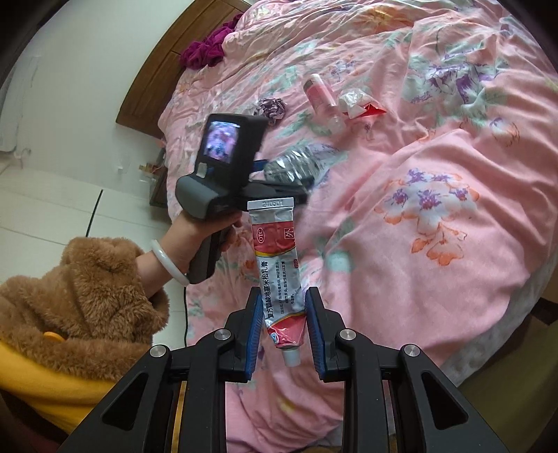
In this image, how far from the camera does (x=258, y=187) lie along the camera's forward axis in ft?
0.789

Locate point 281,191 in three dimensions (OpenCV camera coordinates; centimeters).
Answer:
(-0.2, -5.6, 24.7)

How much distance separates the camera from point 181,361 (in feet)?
0.208

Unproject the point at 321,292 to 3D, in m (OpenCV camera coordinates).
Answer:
(0.039, 0.054, 0.210)

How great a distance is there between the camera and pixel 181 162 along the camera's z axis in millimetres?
913

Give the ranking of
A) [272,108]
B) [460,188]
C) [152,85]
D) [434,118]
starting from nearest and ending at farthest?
[460,188] → [434,118] → [272,108] → [152,85]

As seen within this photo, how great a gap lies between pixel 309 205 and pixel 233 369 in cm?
22.9

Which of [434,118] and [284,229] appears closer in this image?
[284,229]

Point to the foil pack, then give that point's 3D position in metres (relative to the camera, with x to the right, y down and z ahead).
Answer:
(296, 164), at (0.021, -0.113, 0.308)

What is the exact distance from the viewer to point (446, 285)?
11.4cm

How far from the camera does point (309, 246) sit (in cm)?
26.2

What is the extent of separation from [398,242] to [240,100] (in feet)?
2.165

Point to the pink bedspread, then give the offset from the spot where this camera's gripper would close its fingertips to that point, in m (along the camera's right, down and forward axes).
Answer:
(436, 216), offset (0.118, -0.054, 0.006)

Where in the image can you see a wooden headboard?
[157,70]

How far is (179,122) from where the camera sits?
1108mm

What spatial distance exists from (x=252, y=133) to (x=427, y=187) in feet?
0.569

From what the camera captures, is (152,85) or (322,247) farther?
(152,85)

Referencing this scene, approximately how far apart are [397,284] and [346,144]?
0.744 ft

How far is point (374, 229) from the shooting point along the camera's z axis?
0.180 m

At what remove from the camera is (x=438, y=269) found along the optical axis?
0.122 m
